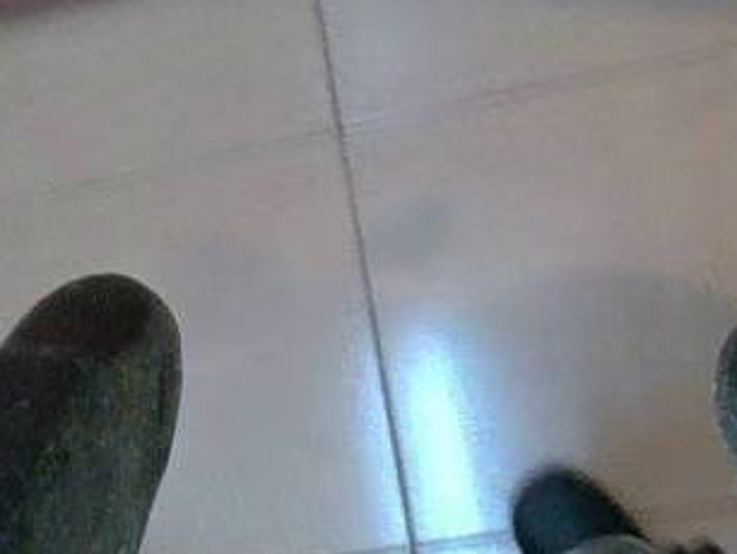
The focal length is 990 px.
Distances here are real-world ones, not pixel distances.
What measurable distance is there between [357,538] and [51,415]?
62.6cm

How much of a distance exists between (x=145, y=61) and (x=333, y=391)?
277 millimetres

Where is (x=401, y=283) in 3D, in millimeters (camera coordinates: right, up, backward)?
(22, -4, -674)

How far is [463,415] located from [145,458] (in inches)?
22.86

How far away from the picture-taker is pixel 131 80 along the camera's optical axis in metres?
0.71

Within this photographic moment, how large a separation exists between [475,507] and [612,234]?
205mm

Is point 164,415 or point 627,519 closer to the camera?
point 164,415

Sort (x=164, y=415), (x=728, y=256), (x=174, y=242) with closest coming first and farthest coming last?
1. (x=164, y=415)
2. (x=728, y=256)
3. (x=174, y=242)

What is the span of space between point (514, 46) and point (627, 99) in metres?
0.09

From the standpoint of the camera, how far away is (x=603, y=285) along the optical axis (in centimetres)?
64.7

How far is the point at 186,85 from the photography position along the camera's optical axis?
0.71 m

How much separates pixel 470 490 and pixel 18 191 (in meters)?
0.40

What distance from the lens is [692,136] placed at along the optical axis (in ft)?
2.09

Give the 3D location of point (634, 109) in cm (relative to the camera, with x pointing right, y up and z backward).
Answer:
(17.8, 11.2, -64.5)

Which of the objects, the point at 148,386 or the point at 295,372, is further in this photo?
the point at 295,372

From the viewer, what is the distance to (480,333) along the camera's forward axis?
66.2cm

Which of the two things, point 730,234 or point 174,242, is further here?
point 174,242

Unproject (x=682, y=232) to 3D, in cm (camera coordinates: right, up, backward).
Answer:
(20.7, 3.0, -63.7)

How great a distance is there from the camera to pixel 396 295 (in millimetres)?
674

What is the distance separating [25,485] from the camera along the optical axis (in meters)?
0.07

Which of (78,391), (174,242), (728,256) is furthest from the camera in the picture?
(174,242)

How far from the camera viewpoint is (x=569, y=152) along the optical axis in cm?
65.3

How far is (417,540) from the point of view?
666 mm
